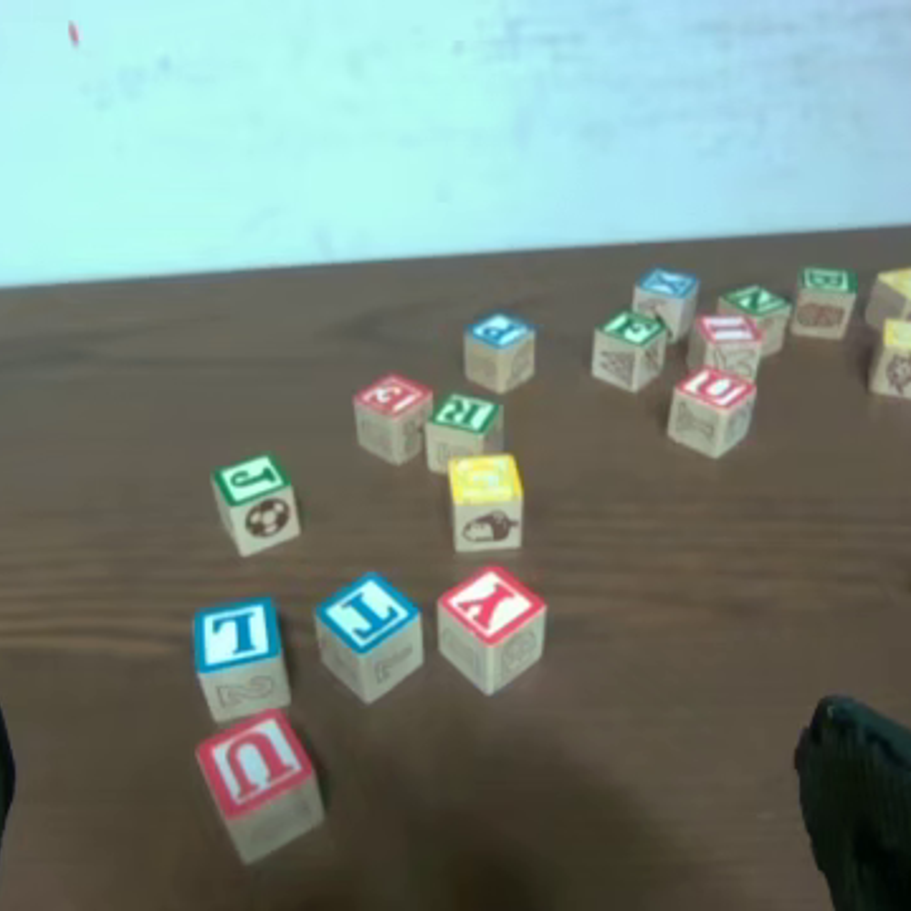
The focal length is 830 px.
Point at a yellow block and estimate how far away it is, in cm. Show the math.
Location: (484, 482)
Endpoints: (451, 479), (520, 479)
Span in pixels = 520 - 451 = 69 px
Actual span ~ 3.0 cm
Distance from the camera = focal length * actual span / span in pixels = 830 * 3.0 / 69 = 36.1 cm
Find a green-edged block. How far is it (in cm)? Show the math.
Location: (249, 479)
Endpoints: (218, 491), (279, 467)
Span in pixels = sqrt((279 - 218)**2 + (491 - 467)**2) = 66 px
Actual span ~ 2.9 cm
Distance from the camera = focal length * actual span / span in pixels = 830 * 2.9 / 66 = 36.5 cm
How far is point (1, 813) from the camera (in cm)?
9.6
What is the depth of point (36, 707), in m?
0.321
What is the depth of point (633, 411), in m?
0.446
